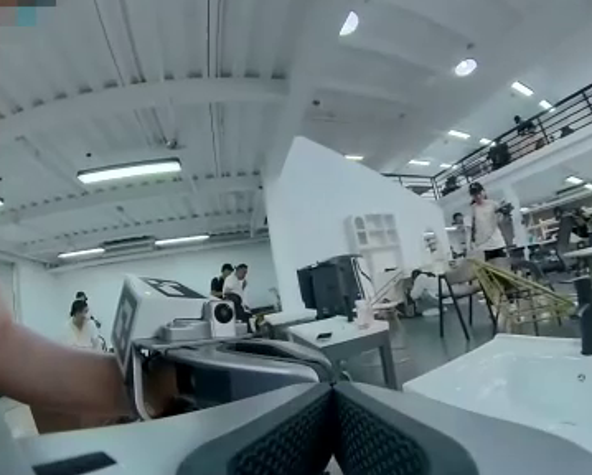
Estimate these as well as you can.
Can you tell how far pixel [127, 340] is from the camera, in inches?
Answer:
6.7
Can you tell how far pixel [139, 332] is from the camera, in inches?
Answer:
6.6
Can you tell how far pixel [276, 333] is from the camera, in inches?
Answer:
103.3
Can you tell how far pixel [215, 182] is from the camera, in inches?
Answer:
151.4
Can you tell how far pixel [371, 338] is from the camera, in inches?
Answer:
45.6
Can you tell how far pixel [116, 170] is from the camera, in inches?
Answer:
90.9
